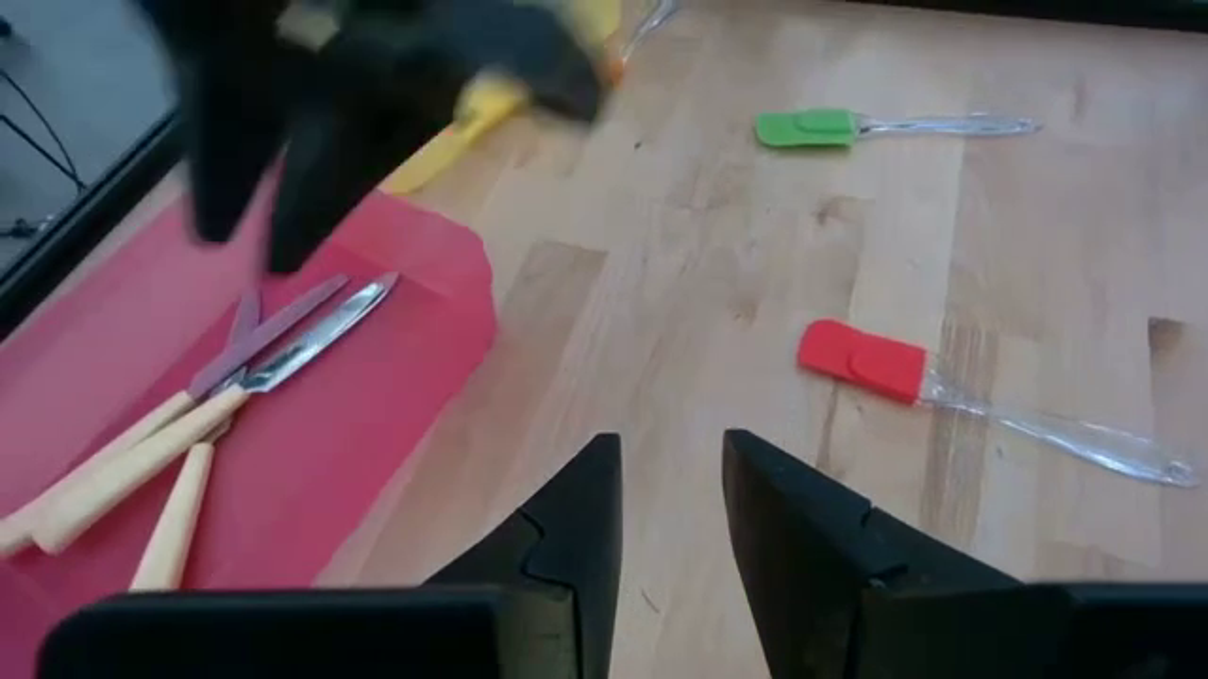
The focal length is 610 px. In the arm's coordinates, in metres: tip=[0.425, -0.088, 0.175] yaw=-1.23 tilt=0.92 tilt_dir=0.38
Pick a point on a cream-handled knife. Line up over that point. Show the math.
Cream-handled knife: at (89, 498)
Spot straight below the gripper: (656, 619)
Error right in the picture ≈ -0.271 m
Error up in the picture ≈ 0.053 m
Picture right, in the arm's axes = (cos(yaw), sin(yaw)) = (cos(-1.23), sin(-1.23)) = (0.334, -0.942)
Picture up, in the arm's axes = (-sin(yaw), cos(yaw)) = (0.942, 0.334)
Move = error right × picture right + error up × picture up = -0.271 × (0.334, -0.942) + 0.053 × (0.942, 0.334) = (-0.041, 0.273) m
New position = tip + move = (0.425, -0.088) + (-0.041, 0.273) = (0.384, 0.185) m
Length of the move = √((-0.041)² + 0.273²) = 0.276 m
Lined up already (within 0.02 m)? 0.276 ≥ 0.02, so no
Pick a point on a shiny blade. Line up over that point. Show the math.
Shiny blade: at (367, 298)
Spot straight below the gripper: (656, 619)
Error right in the picture ≈ -0.164 m
Error up in the picture ≈ 0.177 m
Picture right, in the arm's axes = (cos(yaw), sin(yaw)) = (cos(-1.23), sin(-1.23)) = (0.334, -0.942)
Picture up, in the arm's axes = (-sin(yaw), cos(yaw)) = (0.942, 0.334)
Move = error right × picture right + error up × picture up = -0.164 × (0.334, -0.942) + 0.177 × (0.942, 0.334) = (0.112, 0.214) m
New position = tip + move = (0.425, -0.088) + (0.112, 0.214) = (0.537, 0.126) m
Length of the move = √(0.112² + 0.214²) = 0.242 m
Lined up already (within 0.02 m)? 0.242 ≥ 0.02, so no
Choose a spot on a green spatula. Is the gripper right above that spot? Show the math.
Green spatula: at (816, 125)
Spot straight below the gripper: (656, 619)
Error right in the picture ≈ 0.115 m
Error up in the picture ≈ 0.291 m
Picture right, in the arm's axes = (cos(yaw), sin(yaw)) = (cos(-1.23), sin(-1.23)) = (0.334, -0.942)
Picture up, in the arm's axes = (-sin(yaw), cos(yaw)) = (0.942, 0.334)
Move = error right × picture right + error up × picture up = 0.115 × (0.334, -0.942) + 0.291 × (0.942, 0.334) = (0.313, -0.011) m
New position = tip + move = (0.425, -0.088) + (0.313, -0.011) = (0.738, -0.099) m
Length of the move = √(0.313² + (-0.011)²) = 0.313 m
Lined up (within 0.02 m)? 0.313 ≥ 0.02, so no
